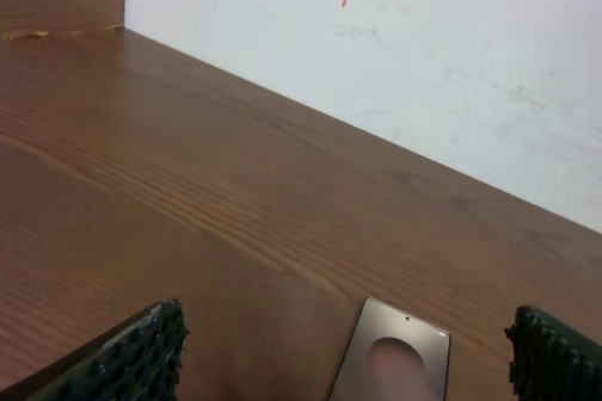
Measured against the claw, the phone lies right.
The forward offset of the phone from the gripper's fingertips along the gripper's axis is 12.9 centimetres.
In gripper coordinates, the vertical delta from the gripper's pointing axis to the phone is 17.0 centimetres down.
